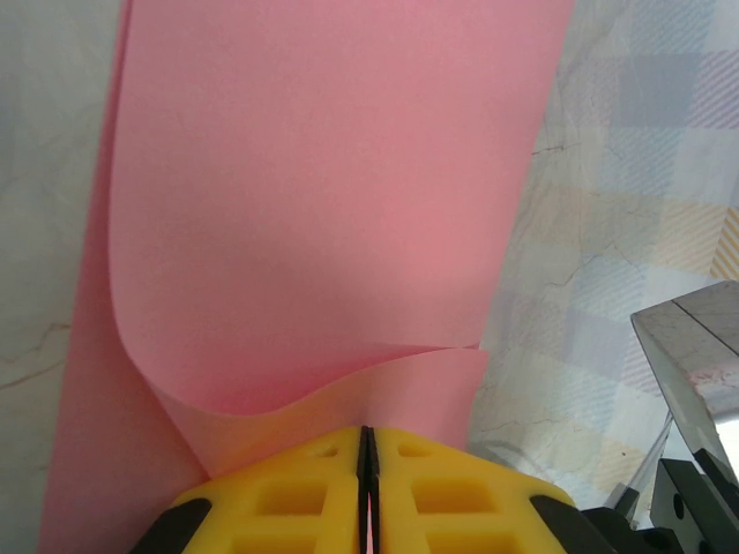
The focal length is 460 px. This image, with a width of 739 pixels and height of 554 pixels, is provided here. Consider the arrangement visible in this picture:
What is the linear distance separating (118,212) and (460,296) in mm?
80

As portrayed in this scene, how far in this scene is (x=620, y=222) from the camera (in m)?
0.199

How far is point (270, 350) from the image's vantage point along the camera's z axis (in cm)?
7.3

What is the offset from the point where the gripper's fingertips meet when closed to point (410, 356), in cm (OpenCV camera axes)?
(1.0, -1.8, 0.8)

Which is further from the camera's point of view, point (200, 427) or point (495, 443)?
point (495, 443)

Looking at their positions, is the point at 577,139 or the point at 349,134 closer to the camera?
the point at 349,134

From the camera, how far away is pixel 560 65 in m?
0.122

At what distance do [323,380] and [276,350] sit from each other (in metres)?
0.014

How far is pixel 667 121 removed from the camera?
0.217 meters

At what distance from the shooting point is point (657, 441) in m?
0.530

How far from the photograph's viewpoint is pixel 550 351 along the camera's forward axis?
17.1cm

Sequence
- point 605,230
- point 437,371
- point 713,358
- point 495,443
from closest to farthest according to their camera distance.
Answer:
point 713,358, point 437,371, point 495,443, point 605,230

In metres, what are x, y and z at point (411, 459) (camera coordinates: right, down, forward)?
(0.008, 0.030, 0.074)

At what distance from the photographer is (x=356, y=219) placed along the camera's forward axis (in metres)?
0.080

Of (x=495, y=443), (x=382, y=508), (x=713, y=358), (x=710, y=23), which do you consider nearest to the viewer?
(x=382, y=508)

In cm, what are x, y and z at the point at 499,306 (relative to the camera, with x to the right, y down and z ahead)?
(3.9, 0.8, 13.0)

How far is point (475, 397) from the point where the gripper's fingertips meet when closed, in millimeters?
51

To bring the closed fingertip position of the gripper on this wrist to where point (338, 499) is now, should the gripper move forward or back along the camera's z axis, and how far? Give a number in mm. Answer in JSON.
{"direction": "back", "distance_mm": 30}

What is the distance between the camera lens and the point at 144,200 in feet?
0.176

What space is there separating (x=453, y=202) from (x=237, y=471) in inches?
2.69

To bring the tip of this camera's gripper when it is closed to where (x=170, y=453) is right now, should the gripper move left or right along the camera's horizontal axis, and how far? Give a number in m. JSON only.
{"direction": "left", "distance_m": 0.028}

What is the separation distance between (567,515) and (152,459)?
0.056 metres

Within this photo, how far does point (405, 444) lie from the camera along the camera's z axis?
8.0 centimetres

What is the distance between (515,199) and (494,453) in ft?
0.290

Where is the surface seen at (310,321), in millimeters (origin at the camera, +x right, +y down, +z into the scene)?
(-9, 7, 78)

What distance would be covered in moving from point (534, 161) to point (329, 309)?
0.255 ft

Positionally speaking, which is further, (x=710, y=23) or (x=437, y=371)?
(x=710, y=23)
